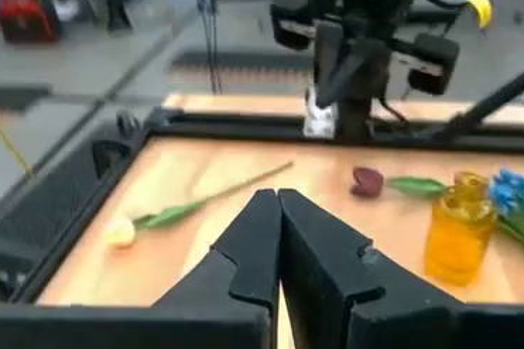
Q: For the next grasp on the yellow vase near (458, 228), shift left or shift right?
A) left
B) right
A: B
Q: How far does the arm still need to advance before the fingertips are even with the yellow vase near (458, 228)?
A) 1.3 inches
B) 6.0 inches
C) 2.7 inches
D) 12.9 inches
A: D
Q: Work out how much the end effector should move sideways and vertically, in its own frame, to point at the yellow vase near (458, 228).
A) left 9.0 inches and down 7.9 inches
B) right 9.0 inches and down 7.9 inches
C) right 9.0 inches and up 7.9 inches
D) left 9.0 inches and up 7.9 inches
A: B
